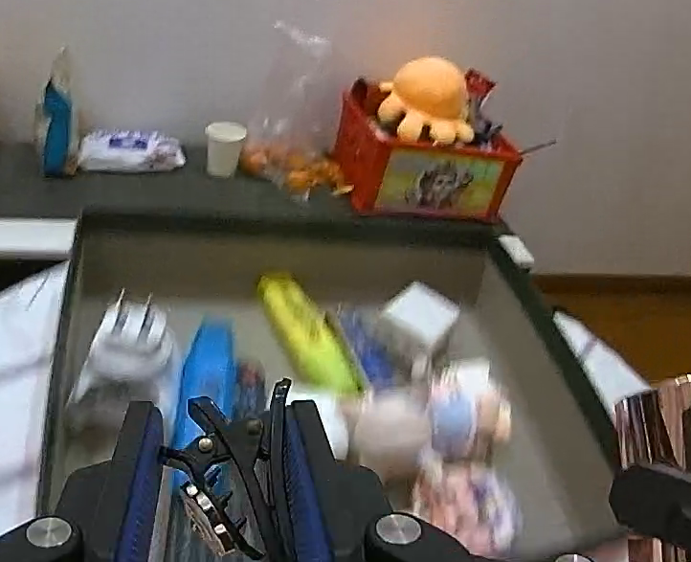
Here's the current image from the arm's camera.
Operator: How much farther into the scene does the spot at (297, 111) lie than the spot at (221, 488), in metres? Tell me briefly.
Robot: Looks like 0.957 meters.
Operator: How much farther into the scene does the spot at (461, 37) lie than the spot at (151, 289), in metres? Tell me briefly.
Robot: Looks like 0.824 meters.
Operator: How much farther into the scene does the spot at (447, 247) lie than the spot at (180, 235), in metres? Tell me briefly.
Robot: Looks like 0.061 meters.
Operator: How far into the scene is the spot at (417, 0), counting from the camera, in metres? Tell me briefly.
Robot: Roughly 1.097 meters.
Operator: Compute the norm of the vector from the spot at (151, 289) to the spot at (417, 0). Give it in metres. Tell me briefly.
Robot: Approximately 0.978 meters.
